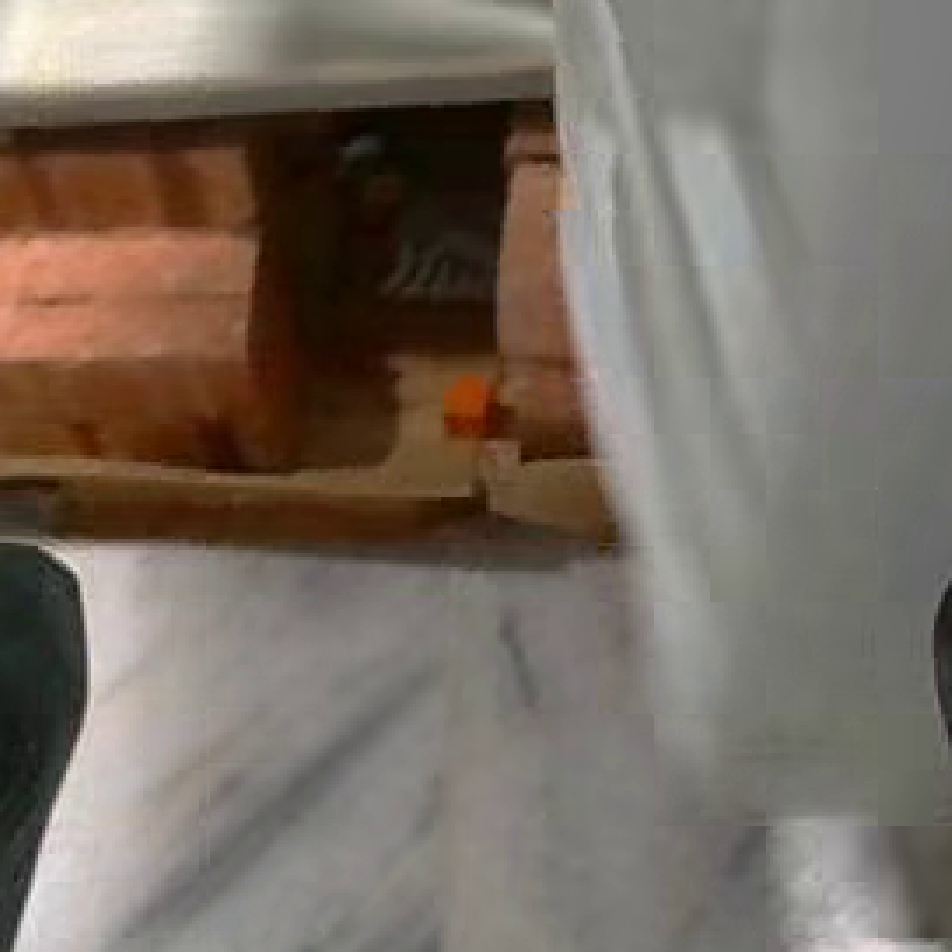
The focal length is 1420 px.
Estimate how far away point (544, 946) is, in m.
0.737
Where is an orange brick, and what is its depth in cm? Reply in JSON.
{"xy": [537, 316], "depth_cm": 75.1}
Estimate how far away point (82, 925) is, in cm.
76.3
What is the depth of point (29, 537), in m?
0.888
